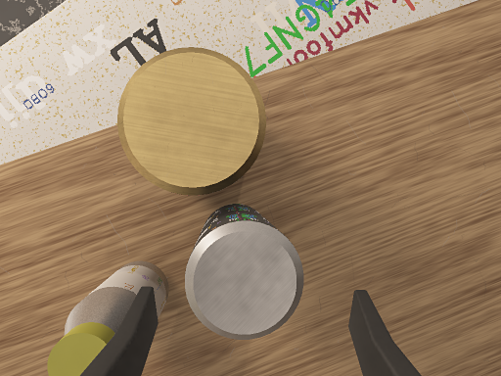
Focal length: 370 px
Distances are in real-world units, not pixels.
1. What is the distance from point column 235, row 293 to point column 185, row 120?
3.3 inches.
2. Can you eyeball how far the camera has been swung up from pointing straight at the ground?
4°.
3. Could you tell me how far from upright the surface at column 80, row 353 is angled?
90°.
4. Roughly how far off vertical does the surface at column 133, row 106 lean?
90°.
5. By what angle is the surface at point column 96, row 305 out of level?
68°.
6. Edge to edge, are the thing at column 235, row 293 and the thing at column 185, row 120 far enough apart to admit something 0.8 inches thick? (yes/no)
No.
